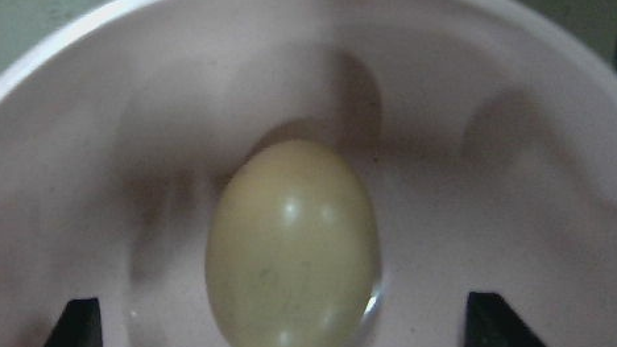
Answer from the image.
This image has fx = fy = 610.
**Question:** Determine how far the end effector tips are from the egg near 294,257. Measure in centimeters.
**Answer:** 2.6 cm

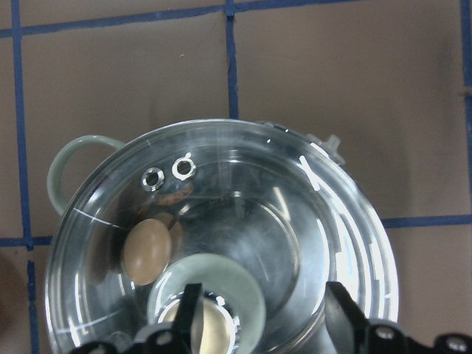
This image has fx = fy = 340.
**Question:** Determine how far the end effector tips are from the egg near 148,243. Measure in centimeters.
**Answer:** 16.6 cm

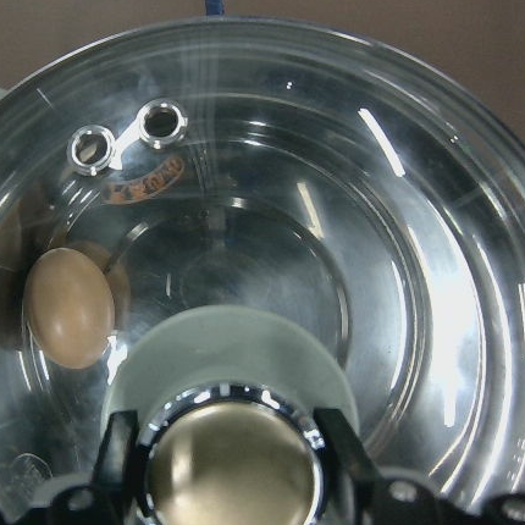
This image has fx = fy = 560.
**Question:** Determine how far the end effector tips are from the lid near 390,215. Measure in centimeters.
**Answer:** 12.6 cm

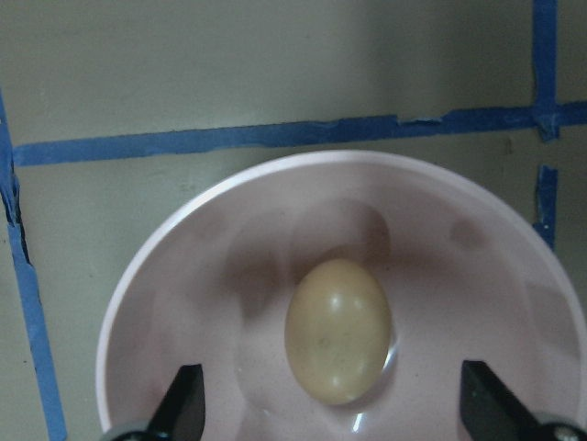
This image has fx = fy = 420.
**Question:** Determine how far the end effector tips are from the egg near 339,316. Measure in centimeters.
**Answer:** 2.2 cm

